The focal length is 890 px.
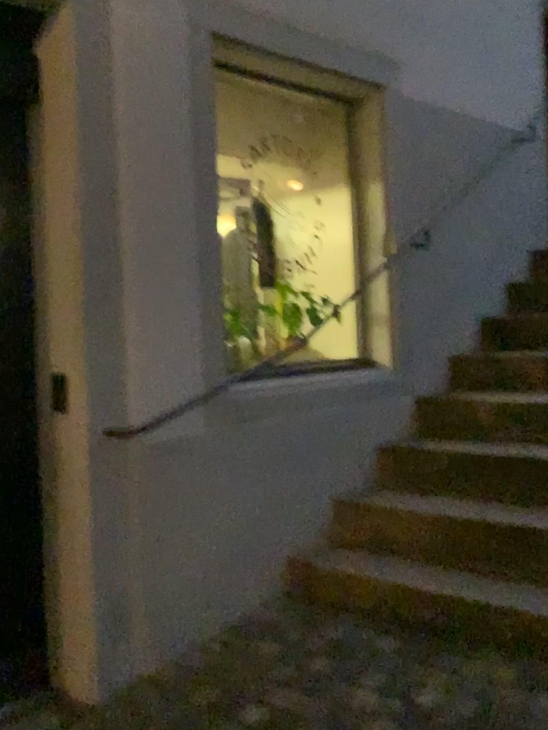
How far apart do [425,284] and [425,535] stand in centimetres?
128

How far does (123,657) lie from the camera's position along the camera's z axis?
278 cm

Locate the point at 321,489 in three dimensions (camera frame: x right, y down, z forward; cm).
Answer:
(18, 49, 353)

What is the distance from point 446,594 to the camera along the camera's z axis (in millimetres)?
2918

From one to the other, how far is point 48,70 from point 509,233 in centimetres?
286

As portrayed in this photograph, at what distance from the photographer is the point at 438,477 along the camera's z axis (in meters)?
3.65

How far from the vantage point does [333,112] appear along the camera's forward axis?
4.09m

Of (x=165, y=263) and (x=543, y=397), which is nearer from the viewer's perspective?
(x=165, y=263)

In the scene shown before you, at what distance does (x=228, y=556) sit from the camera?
3.11 meters

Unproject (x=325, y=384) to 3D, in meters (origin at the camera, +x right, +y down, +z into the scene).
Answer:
(0.20, 0.08, 3.54)

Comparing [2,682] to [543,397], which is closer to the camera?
[2,682]

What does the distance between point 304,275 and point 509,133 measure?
5.47 ft

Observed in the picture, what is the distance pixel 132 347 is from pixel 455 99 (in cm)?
241

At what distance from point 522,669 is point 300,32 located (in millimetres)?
2395

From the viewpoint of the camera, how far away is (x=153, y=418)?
112 inches

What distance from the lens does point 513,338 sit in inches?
177

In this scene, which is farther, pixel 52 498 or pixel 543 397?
pixel 543 397

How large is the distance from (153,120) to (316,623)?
1.78 metres

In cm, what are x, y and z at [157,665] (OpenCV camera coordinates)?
(-37, 95, 286)

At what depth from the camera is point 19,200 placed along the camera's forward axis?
275 centimetres

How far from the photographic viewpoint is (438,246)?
420 centimetres
